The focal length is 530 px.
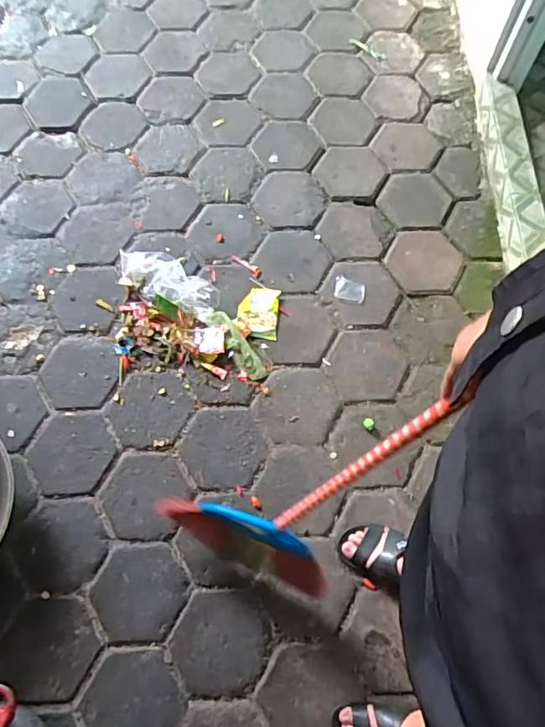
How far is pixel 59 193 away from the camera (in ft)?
4.83

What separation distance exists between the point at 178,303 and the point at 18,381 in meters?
0.43

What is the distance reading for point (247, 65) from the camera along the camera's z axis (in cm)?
167.2

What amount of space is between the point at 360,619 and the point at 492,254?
0.98 m

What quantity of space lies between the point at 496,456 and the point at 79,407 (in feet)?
3.82

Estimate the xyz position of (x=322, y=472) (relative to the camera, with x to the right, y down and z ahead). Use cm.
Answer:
(11.5, 24.9, 121.3)

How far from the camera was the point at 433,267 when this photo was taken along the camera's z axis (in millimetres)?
1420

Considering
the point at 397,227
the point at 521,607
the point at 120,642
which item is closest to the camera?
the point at 521,607

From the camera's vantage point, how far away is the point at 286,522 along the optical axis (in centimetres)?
91.2

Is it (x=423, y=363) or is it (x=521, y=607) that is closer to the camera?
(x=521, y=607)

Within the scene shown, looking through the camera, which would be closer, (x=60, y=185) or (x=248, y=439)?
(x=248, y=439)

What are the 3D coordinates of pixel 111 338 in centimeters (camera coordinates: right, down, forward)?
(-40.0, -6.2, 131.7)

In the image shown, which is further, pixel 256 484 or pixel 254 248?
pixel 254 248

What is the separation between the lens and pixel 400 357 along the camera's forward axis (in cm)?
132.4

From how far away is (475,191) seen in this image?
4.950 ft

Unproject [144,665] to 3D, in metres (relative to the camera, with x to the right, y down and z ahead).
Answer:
(-0.257, 0.607, 1.063)

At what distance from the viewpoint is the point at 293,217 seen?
4.797ft

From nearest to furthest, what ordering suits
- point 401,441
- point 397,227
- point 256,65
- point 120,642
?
point 401,441, point 120,642, point 397,227, point 256,65

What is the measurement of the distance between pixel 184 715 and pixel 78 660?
23.7 cm

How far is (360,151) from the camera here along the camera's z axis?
5.135 feet

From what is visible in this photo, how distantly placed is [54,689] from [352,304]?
42.18 inches

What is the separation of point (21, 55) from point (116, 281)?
0.90 m

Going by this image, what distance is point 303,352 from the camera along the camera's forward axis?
1.33 meters
